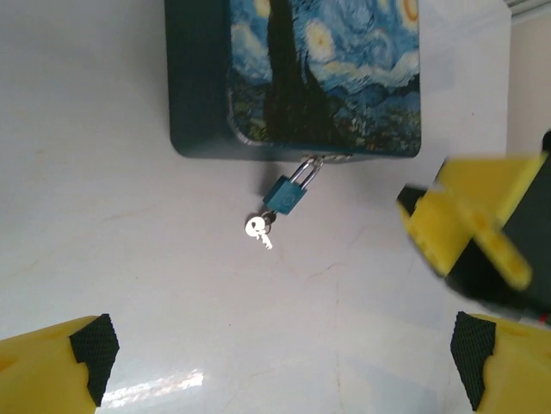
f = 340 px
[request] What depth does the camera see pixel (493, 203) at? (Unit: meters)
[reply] Pixel (493, 203) sits about 0.143m away.
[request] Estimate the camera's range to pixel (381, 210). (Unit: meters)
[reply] Approximately 0.356m.
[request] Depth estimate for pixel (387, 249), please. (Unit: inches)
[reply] I'd say 14.3in.
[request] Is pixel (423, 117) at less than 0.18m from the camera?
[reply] No
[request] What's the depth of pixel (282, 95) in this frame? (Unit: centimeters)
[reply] That's 17.1cm.
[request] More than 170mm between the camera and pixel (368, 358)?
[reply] Yes
